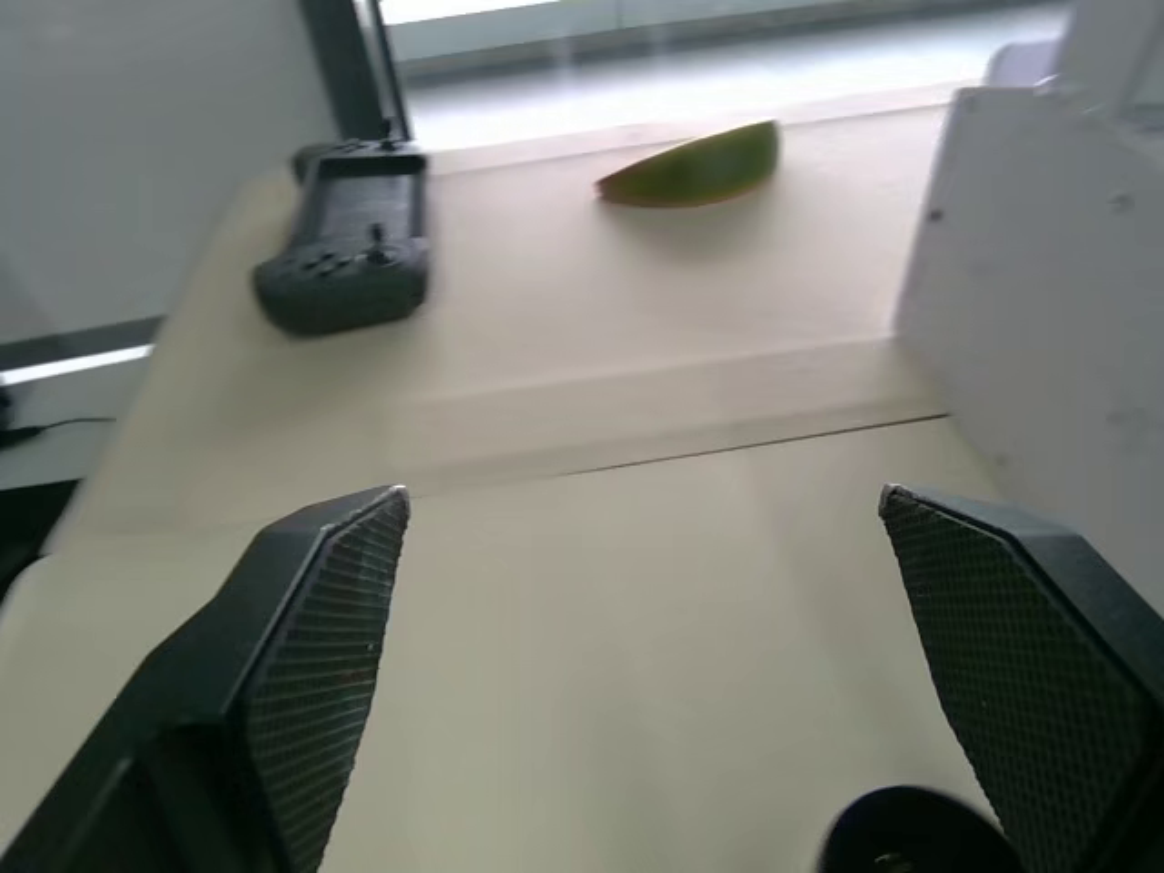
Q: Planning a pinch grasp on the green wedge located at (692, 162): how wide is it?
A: 3.9 cm
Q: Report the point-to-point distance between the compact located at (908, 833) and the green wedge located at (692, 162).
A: 40.3 cm
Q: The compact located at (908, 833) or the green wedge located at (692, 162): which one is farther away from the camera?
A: the green wedge
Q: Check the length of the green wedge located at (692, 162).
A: 12.2 cm
